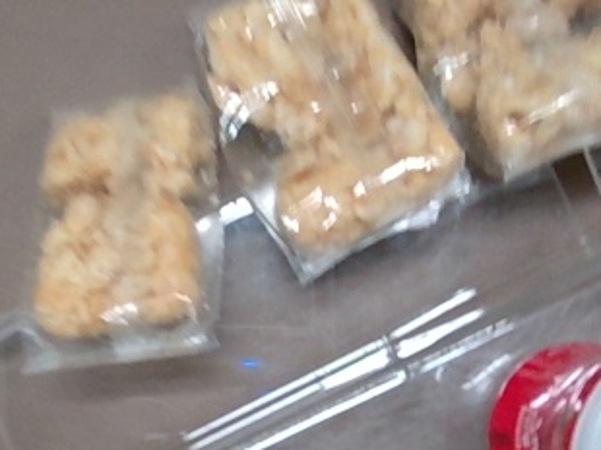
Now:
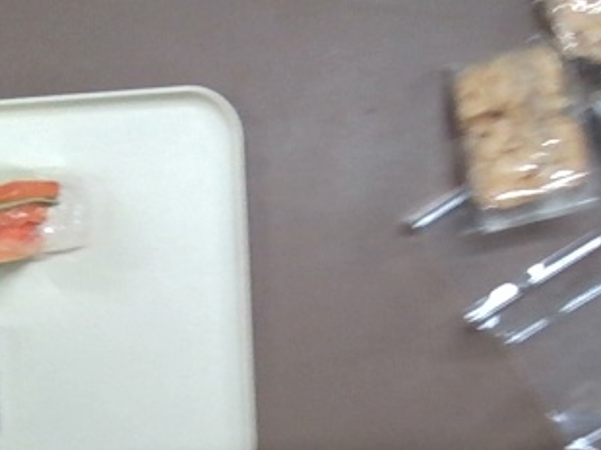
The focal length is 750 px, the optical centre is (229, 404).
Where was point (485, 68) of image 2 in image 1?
[94, 118]
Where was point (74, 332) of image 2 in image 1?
out of view
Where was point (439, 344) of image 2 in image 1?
out of view
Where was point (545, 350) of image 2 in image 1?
out of view
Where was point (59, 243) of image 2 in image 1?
out of view
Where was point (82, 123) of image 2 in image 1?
out of view
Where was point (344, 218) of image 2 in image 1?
out of view
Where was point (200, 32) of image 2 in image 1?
out of view
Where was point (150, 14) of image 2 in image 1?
out of view
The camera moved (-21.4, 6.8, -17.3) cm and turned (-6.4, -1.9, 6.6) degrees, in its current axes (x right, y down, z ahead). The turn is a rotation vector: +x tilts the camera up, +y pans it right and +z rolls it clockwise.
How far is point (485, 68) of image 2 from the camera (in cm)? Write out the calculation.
Match in image 1: (94, 118)
Lens distortion: small
Without the rotation = (94, 118) rotated by (6.4, 1.9, -6.6) degrees = (75, 37)
Disparity in x = 75 - 485 = -410 px
Pixels from centre = 75 - 229 = -154 px
Depth = (focal length * move right - pixels from centre * move ahead) / disparity = (750 * (-21.4) - (-154) * (-17.3)) / (-410) = (-16050 - 2664.2) / (-410) = -18714.2 / (-410) = 45.6 cm
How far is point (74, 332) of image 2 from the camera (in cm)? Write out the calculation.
Match in image 1: out of view, so can't triangulate
Depth: about 51.9 cm
